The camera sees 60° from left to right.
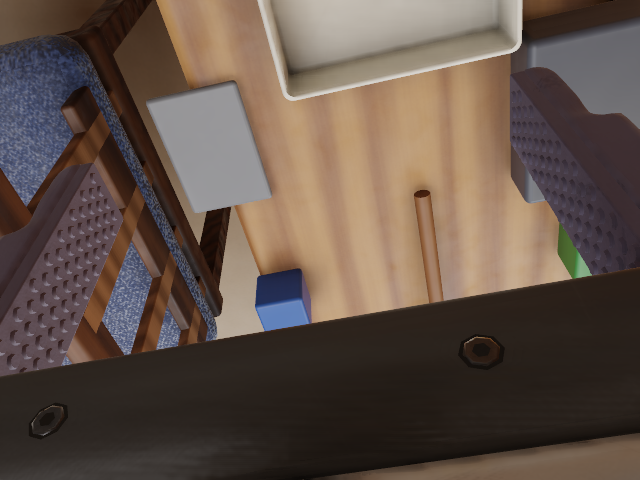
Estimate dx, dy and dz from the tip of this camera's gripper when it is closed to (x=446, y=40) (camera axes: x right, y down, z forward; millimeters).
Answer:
(106, -135, 293)

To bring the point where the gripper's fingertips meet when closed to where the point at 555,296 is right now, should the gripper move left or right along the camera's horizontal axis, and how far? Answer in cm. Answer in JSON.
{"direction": "right", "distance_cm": 3.2}

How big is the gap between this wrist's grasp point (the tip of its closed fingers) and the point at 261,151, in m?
0.364

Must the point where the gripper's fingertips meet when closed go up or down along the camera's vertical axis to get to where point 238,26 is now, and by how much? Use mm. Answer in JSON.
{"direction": "up", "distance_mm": 144}

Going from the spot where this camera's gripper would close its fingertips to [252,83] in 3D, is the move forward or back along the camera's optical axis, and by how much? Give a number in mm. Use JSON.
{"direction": "forward", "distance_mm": 316}

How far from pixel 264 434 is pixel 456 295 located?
1.956 feet

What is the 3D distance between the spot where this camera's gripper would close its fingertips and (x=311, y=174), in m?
0.375

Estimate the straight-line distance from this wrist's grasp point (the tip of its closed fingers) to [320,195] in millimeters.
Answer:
389

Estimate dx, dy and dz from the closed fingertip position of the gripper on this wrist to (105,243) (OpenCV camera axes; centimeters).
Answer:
(-5.3, 2.5, -0.2)

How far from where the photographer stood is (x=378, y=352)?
0.063 m

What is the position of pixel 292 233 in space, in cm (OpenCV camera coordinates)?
(-2.8, -0.7, 56.6)

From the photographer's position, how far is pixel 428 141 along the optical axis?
0.507 meters

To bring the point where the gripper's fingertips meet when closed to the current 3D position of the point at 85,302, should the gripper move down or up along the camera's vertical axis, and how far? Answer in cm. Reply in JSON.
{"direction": "down", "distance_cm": 3.9}

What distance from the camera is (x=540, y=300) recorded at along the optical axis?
0.208ft

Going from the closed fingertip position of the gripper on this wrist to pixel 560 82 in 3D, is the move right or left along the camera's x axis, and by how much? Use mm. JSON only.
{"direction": "right", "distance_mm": 61}

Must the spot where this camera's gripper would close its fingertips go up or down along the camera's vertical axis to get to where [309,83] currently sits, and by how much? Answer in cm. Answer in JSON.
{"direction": "up", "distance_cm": 9.9}

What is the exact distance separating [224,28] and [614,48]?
29.6 centimetres

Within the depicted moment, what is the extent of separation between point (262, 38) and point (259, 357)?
0.419 meters

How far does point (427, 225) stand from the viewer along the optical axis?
0.543m

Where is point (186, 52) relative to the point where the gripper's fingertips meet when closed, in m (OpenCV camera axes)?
(-0.103, -0.128, 0.299)
